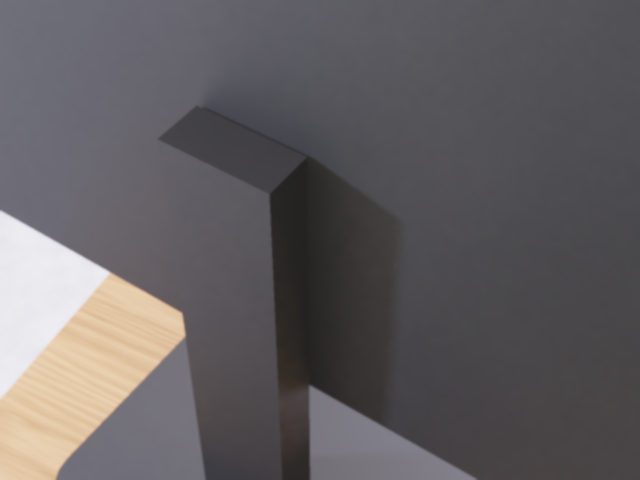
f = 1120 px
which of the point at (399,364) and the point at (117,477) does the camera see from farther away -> The point at (117,477)
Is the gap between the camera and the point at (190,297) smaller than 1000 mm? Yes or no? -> Yes
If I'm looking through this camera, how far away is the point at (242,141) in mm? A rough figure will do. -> 443 mm
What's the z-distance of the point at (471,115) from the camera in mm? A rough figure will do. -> 373 mm
